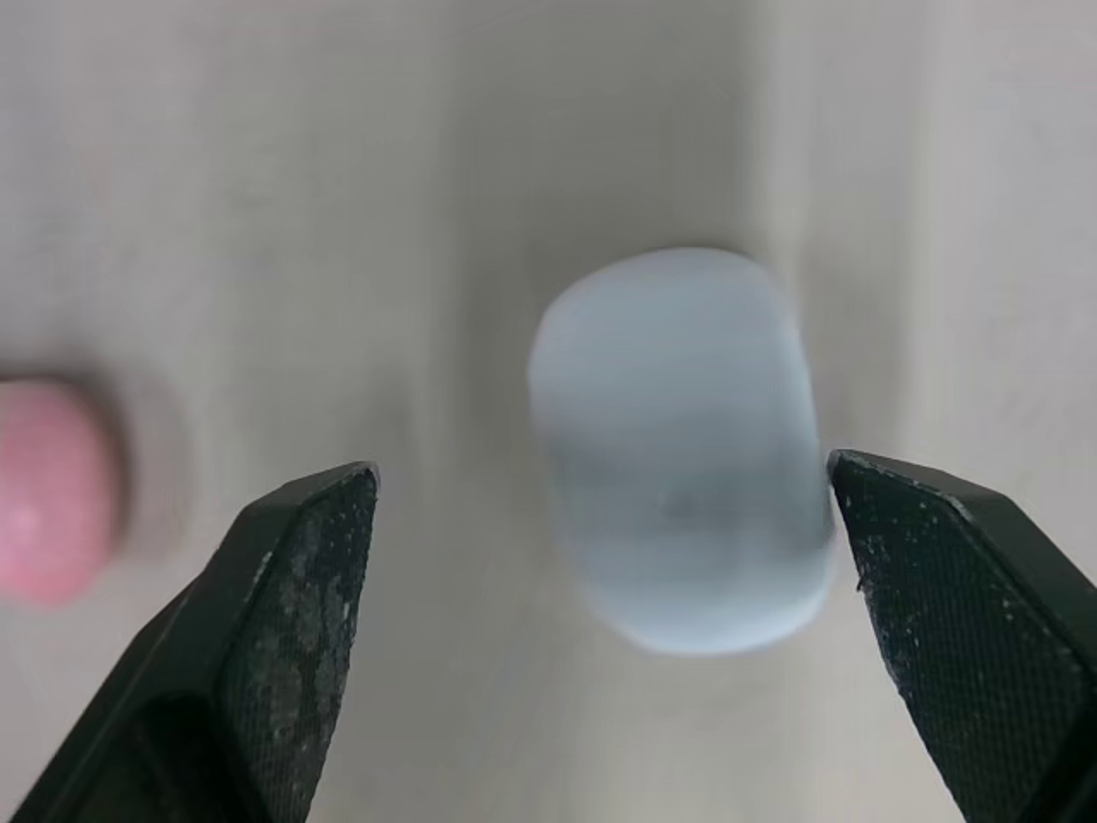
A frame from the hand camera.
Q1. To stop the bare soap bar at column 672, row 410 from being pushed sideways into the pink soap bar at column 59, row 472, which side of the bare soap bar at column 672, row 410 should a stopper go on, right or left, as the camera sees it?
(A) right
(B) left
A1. B

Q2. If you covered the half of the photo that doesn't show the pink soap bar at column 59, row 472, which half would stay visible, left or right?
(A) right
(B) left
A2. B

